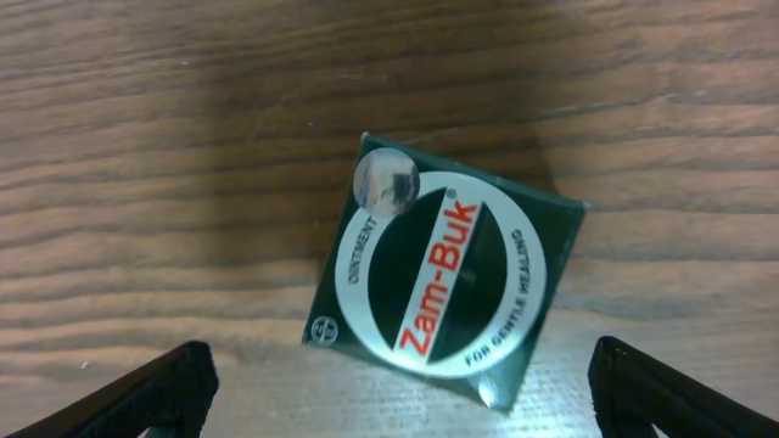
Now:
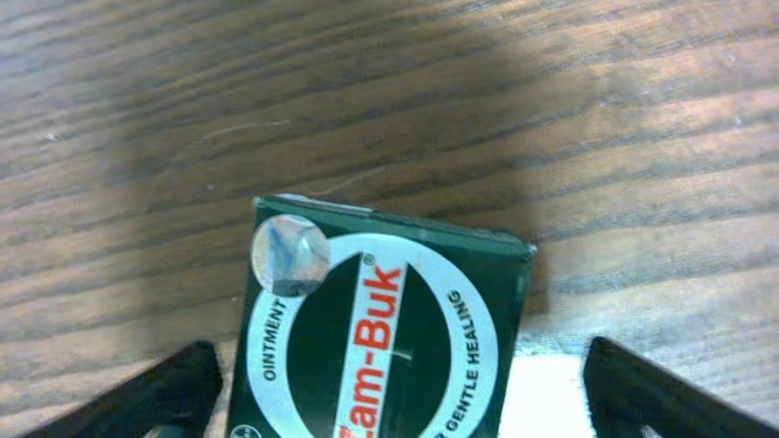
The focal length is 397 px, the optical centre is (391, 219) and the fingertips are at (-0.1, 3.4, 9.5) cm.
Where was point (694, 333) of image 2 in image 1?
[707, 310]
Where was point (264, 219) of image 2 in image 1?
[370, 150]
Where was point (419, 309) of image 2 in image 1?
[486, 240]
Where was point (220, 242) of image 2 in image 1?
[312, 174]
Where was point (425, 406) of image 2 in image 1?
[477, 322]
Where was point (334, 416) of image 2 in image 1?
[401, 319]
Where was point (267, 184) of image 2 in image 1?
[359, 129]
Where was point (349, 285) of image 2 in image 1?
[432, 212]
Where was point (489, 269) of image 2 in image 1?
[549, 217]
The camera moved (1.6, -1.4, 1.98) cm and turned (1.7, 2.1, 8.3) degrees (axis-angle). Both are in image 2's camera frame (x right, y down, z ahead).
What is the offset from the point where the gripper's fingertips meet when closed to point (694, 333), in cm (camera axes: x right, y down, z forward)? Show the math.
Match in image 1: (707, 310)
Lens distortion: small
With the camera's turn undone = (707, 310) rotated by (-1.7, -2.1, -8.3) degrees = (696, 275)
Parallax in y = 275 − 333 = -58 px
Pixels from centre = 275 − 219 = 56 px
Depth = (focal length × move down − pixels from centre × move ahead) / parallax = (397 × (-1.4) − 56 × 1.98) / (-58) = (-555.8 − 110.88) / (-58) = -666.68 / (-58) = 11.5 cm
Right of the camera ≈ 8.9 cm
Down from the camera ≈ 3.4 cm
Offset = (right, down, depth) − fingertips = (8.9, 3.4, 11.5) − (-0.1, 3.4, 9.5) = (9.0, 0.0, 2.0) cm
Would the fingertips close on that exact spot? no
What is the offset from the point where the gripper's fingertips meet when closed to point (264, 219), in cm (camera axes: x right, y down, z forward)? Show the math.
Match in image 1: (370, 150)
Lens distortion: small
With the camera's turn undone = (370, 150) rotated by (-1.7, -2.1, -8.3) degrees = (347, 167)
Parallax in x = 347 − 264 = 83 px
Pixels from centre = 347 − 391 = -44 px
Depth = (focal length × move right − pixels from centre × move ahead) / parallax = (397 × 1.6 − (-44) × 1.98) / 83 = (635.2 − (-87.12)) / 83 = 722.32 / 83 = 8.7 cm
Right of the camera = (x − centre x) × depth / focal length = (264 − 391) × 8.7 / 397 = -2.8 cm
Down from the camera = (y − centre y) × depth / focal length = (219 − 219) × 8.7 / 397 = 0.0 cm
Offset = (right, down, depth) − fingertips = (-2.8, 0.0, 8.7) − (-0.1, 3.4, 9.5) = (-2.7, -3.4, -0.8) cm
Would the fingertips close on that exact spot? no
